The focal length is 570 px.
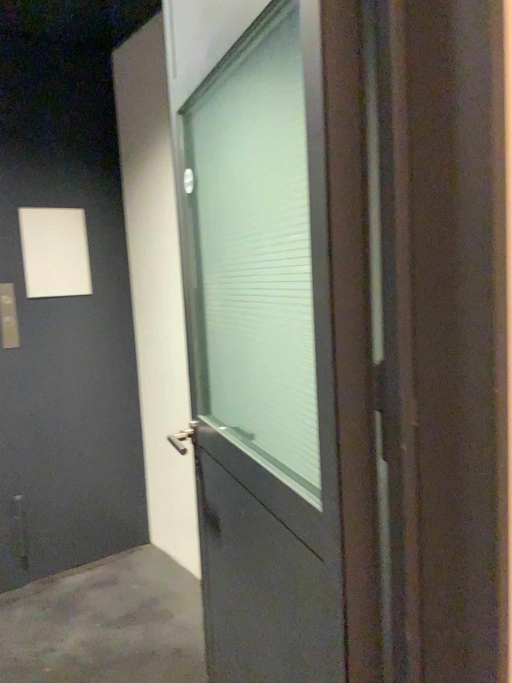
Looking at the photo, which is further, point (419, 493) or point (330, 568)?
point (330, 568)

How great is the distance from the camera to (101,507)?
301 cm

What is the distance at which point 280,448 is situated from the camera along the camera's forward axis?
3.44 ft

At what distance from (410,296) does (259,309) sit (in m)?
0.39

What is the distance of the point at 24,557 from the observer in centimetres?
277

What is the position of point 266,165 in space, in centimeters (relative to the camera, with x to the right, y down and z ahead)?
(2, -30, 98)

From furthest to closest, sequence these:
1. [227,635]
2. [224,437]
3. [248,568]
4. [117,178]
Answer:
[117,178] > [227,635] > [224,437] > [248,568]

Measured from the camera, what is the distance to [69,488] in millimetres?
2900

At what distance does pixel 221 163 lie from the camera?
1200mm

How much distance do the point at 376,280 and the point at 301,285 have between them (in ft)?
0.51

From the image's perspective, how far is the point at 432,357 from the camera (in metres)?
0.71

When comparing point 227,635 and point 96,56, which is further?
point 96,56

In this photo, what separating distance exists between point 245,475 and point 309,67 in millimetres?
777

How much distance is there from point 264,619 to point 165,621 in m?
1.41

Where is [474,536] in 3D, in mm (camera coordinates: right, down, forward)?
(265, 240, 692)

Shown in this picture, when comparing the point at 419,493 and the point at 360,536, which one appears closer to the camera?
the point at 419,493

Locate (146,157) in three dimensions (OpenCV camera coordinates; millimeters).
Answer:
(-491, -809, 2525)

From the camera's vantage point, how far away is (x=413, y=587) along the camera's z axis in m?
0.77

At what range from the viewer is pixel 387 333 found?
30.2 inches

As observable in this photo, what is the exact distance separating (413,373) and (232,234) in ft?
1.84

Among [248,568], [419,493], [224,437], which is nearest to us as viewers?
[419,493]

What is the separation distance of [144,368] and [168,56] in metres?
1.81

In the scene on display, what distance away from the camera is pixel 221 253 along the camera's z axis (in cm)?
124
